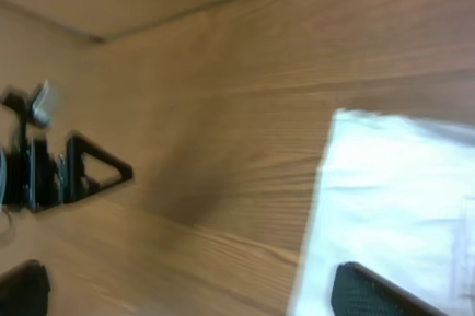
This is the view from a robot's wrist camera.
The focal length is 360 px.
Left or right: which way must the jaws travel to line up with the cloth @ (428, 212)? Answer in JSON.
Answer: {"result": "right"}
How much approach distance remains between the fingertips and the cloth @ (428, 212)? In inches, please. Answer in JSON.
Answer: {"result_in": 8}
